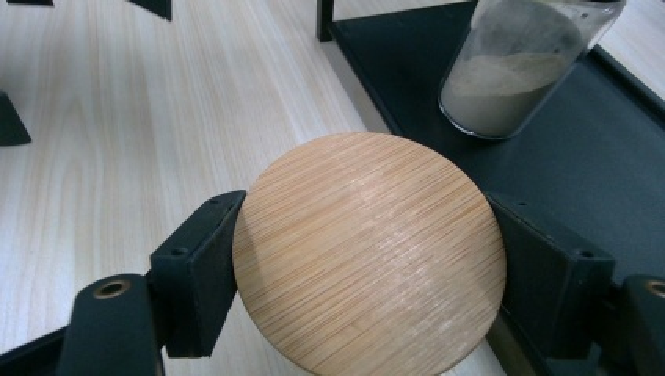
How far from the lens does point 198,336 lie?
0.071 meters

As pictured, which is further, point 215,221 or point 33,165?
point 33,165

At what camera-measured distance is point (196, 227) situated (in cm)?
8.0

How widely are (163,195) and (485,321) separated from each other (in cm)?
23.7

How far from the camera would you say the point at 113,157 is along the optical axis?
267mm

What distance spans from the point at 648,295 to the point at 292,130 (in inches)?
10.33

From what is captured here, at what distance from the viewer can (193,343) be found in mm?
72

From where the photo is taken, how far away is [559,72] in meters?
0.233

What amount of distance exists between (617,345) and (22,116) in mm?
400

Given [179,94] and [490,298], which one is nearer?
[490,298]

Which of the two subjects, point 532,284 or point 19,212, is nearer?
point 532,284

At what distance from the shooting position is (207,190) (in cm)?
25.8

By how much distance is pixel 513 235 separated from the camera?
87 millimetres

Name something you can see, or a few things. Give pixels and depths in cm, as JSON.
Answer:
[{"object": "round bamboo lid", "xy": [369, 253], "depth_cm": 8.8}]

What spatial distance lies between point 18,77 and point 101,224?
0.196 meters

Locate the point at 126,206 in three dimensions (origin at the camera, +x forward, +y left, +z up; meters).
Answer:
(0.246, 0.149, -0.013)

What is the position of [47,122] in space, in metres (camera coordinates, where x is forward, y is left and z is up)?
(0.285, 0.239, 0.055)

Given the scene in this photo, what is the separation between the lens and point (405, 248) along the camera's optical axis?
0.291 ft
